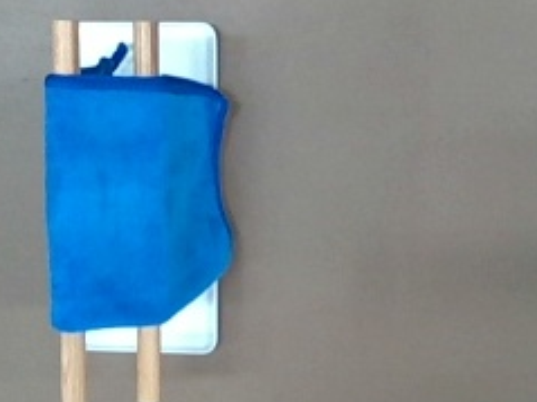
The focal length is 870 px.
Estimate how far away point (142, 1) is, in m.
0.62
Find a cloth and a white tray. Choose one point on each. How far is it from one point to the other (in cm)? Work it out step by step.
Cloth: pixel (138, 232), depth ≈ 52.7 cm
White tray: pixel (189, 41), depth ≈ 61.6 cm
Gap across the image ≈ 13.2 cm
Depth gap = 61.6 - 52.7 = 8.9 cm
Total distance = √(gap across the image² + depth gap²) = √(13.2² + 8.9²) = 15.9 cm
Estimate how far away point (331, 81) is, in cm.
62.2
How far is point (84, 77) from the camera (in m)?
0.50
